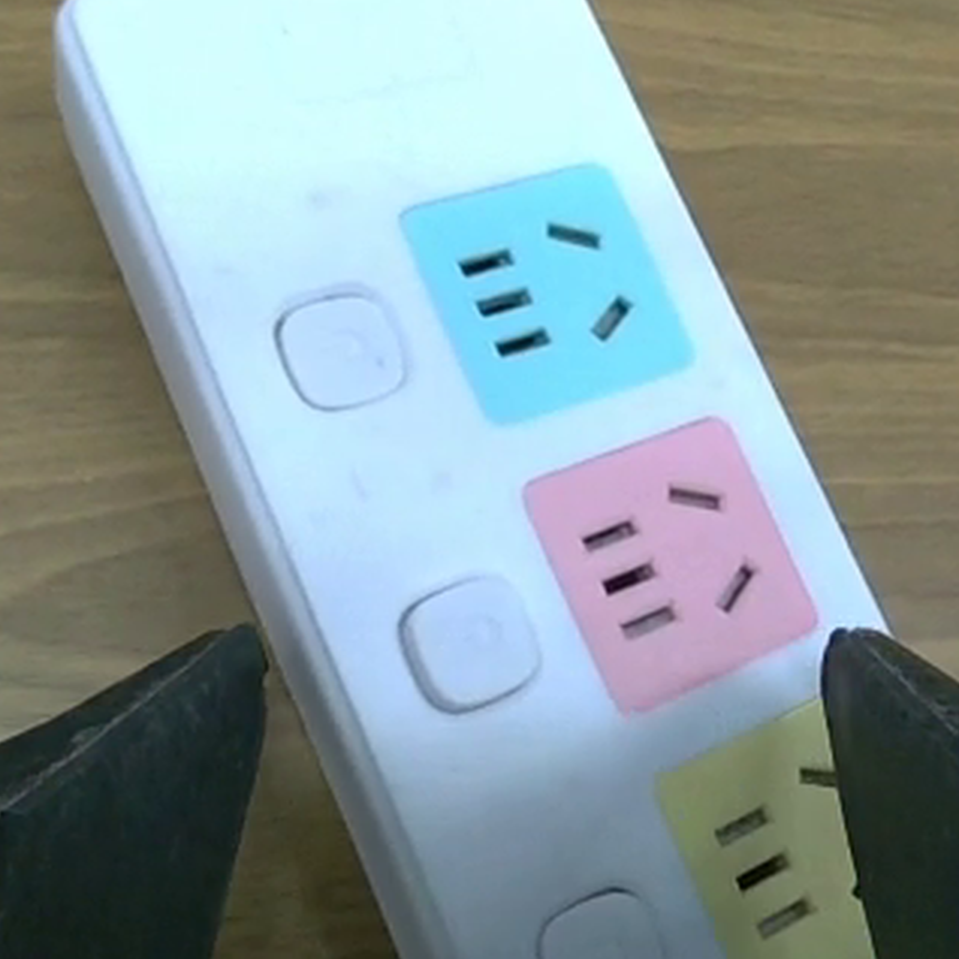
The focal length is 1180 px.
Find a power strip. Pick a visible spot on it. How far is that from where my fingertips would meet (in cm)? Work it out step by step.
Where the fingertips would meet: pixel (544, 652), depth ≈ 14.9 cm
Power strip: pixel (544, 559), depth ≈ 15.4 cm
Ahead = object depth - fingertip depth = 15.4 - 14.9 = 0.5 cm
Right of the fingertips ≈ 0.0 cm
Down from the fingertips ≈ -1.2 cm
Total distance = √(ahead² + right² + down²) = √(0.5² + 0.0² + (-1.2)²) = 1.3 cm
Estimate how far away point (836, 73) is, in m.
0.24
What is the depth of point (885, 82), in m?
0.24
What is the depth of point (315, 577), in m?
0.14
